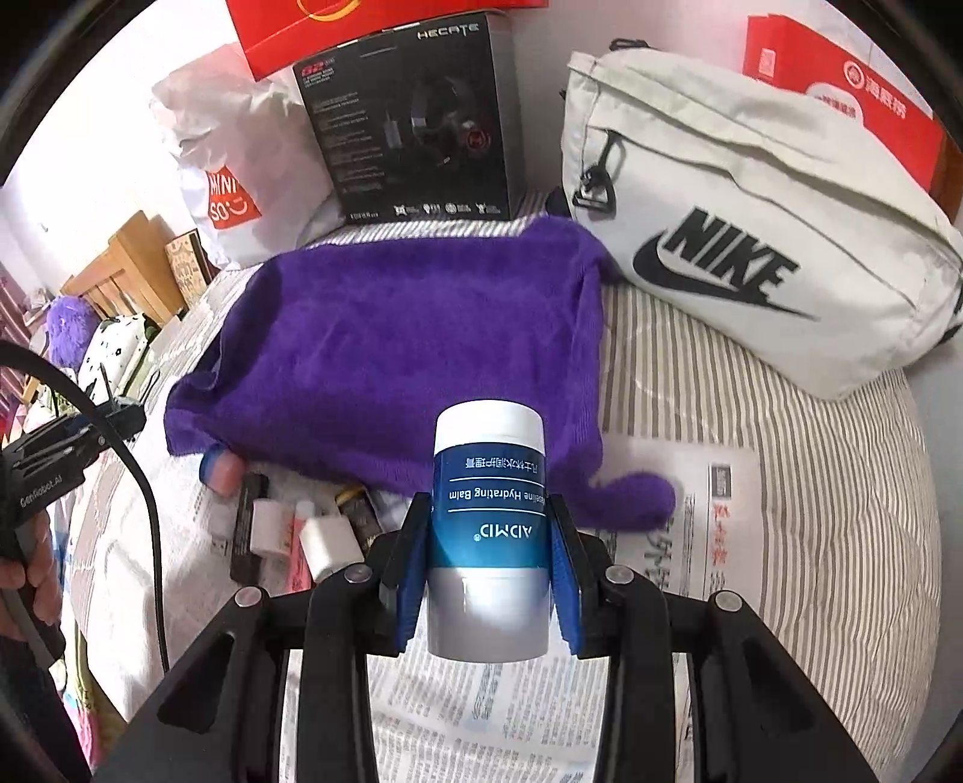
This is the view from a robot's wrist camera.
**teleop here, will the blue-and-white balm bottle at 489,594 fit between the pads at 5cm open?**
Yes

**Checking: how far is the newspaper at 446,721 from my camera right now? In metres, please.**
0.137m

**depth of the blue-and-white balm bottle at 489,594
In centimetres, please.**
8.2cm

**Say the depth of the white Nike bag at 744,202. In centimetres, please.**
17.0cm

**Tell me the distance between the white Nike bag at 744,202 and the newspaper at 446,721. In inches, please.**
13.7in

